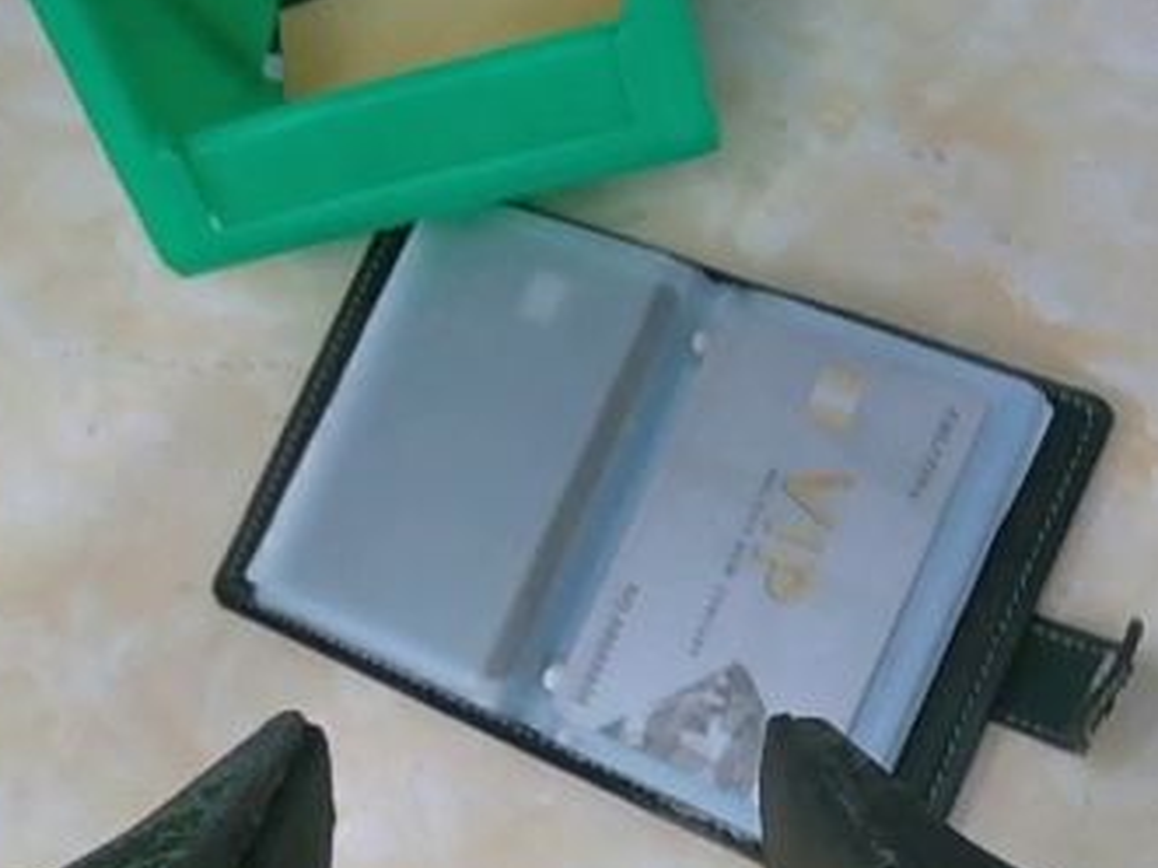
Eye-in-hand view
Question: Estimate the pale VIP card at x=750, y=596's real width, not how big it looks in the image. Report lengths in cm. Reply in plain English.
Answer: 5.4 cm

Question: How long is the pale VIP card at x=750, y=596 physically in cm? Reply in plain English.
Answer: Probably 8.6 cm.

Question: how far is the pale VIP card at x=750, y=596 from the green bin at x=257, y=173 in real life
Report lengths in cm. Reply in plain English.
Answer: Roughly 13.0 cm.

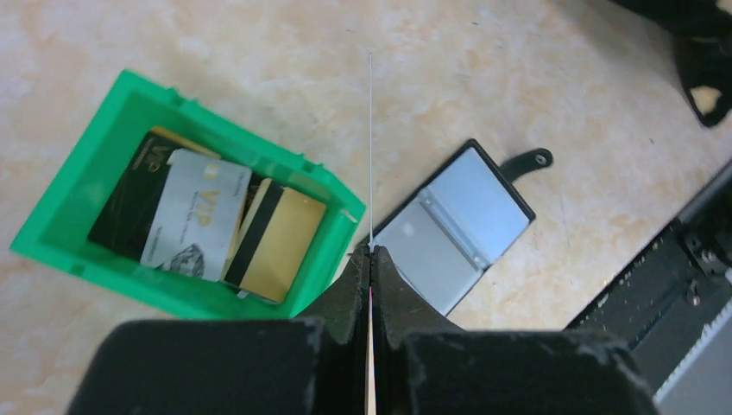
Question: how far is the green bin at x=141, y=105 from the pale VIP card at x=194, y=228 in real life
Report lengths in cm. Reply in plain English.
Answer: Roughly 8.7 cm.

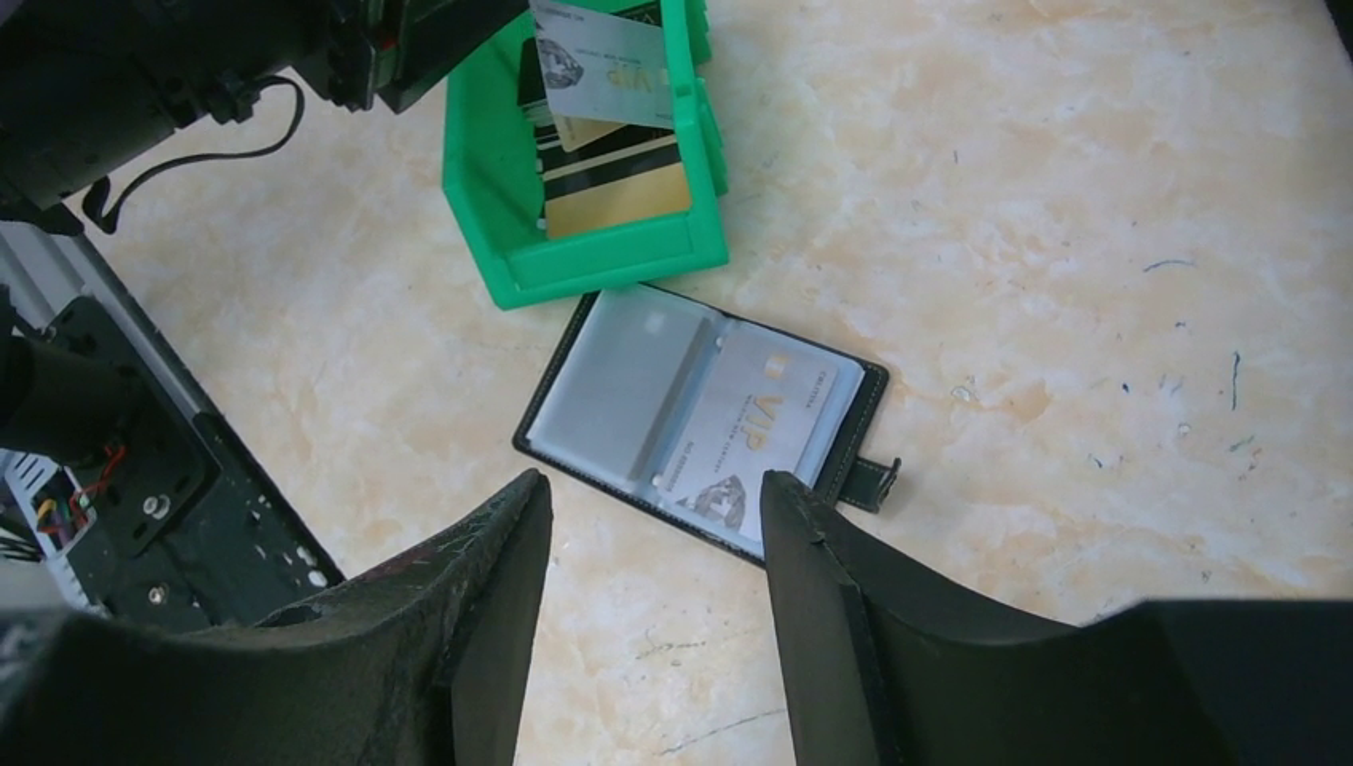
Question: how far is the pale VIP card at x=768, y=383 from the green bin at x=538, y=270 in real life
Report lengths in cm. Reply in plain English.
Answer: Roughly 12.3 cm.

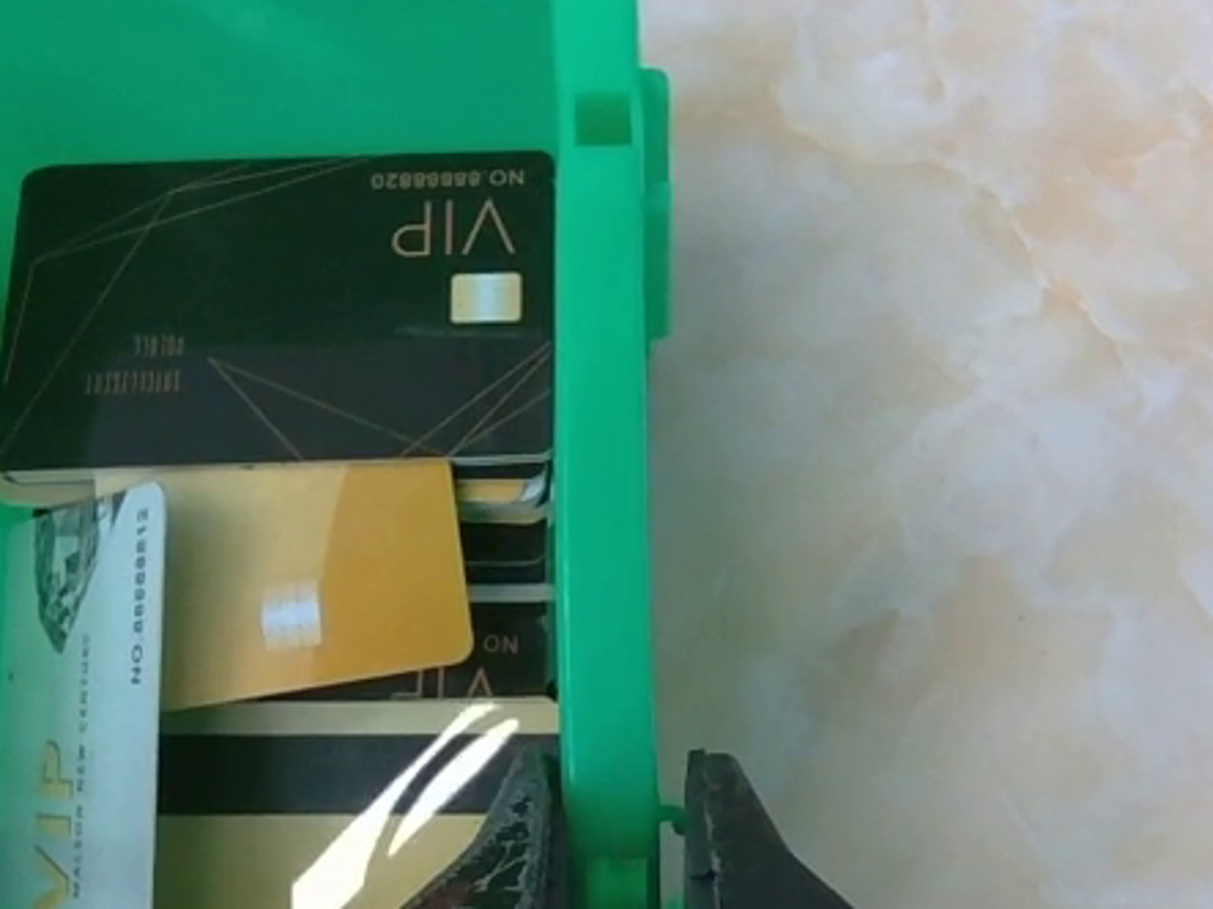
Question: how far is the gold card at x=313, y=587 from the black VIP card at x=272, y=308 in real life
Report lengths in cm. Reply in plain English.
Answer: Roughly 4.4 cm.

